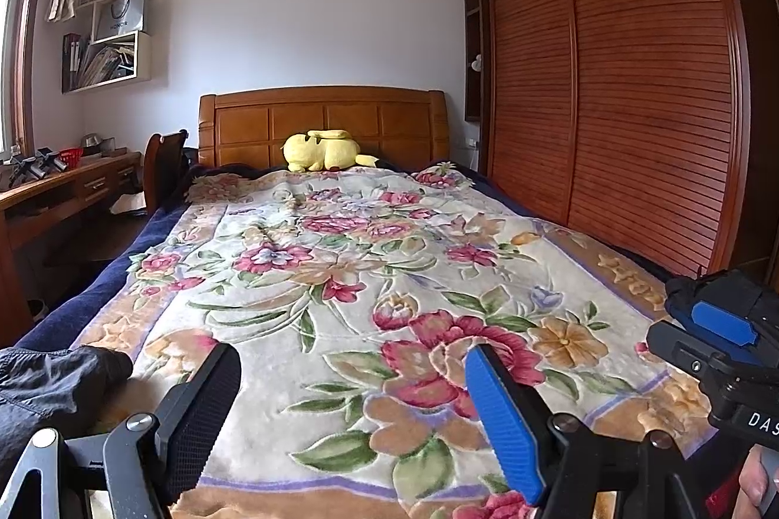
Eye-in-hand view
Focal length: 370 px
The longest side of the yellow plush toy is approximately 0.372 metres.
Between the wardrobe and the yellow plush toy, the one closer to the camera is the wardrobe.
